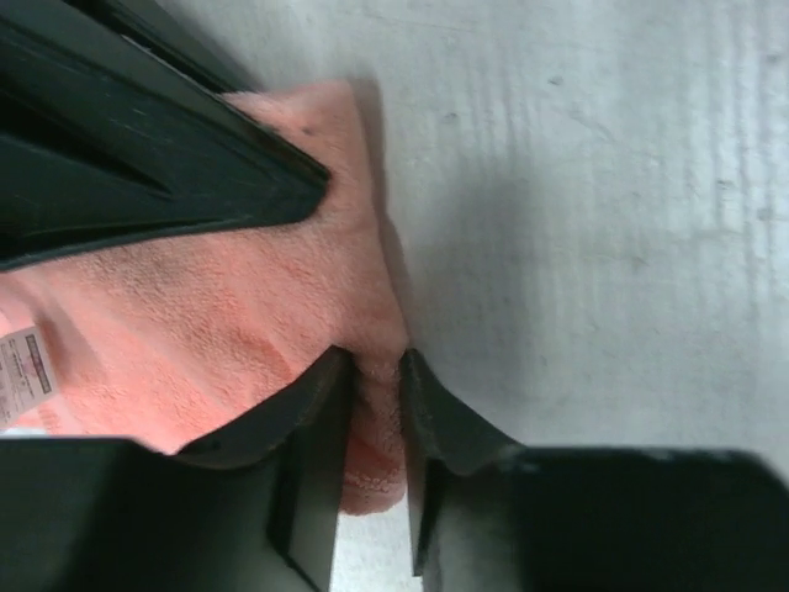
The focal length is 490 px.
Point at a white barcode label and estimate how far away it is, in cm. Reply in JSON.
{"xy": [28, 382], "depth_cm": 18.4}
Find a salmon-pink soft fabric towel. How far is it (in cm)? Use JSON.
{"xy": [170, 333], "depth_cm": 16.5}
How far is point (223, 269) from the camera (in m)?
0.15
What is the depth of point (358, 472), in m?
0.15
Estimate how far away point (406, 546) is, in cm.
6.1
